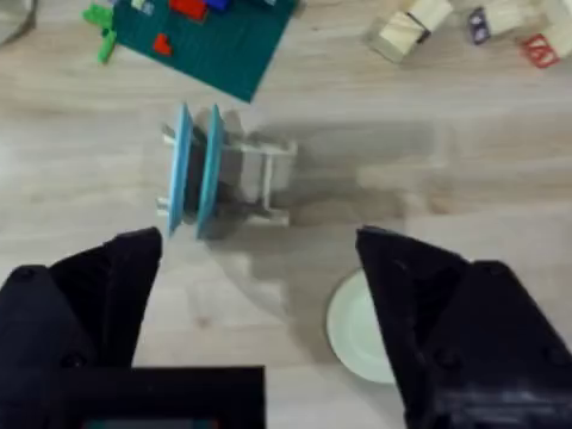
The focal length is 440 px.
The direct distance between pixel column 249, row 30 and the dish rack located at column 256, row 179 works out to 0.14m.
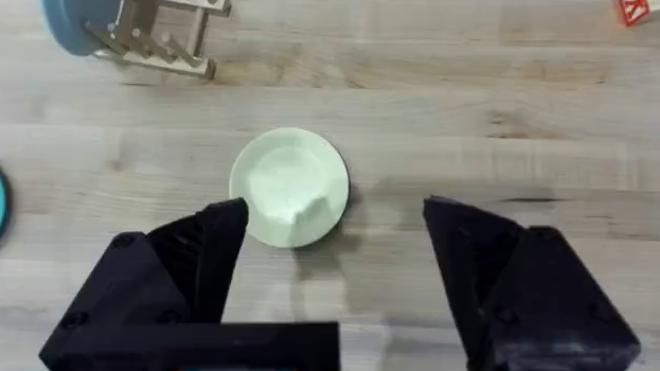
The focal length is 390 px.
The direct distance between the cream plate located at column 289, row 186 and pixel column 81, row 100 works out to 0.24m.
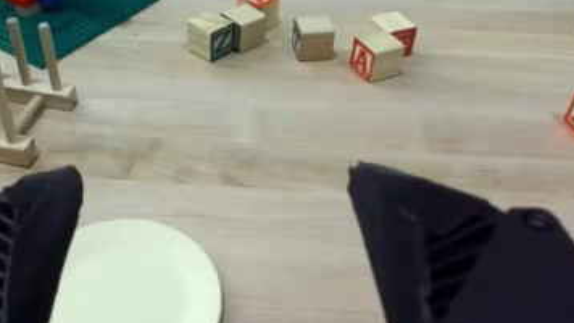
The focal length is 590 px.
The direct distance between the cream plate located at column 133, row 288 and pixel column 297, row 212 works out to 0.12m.
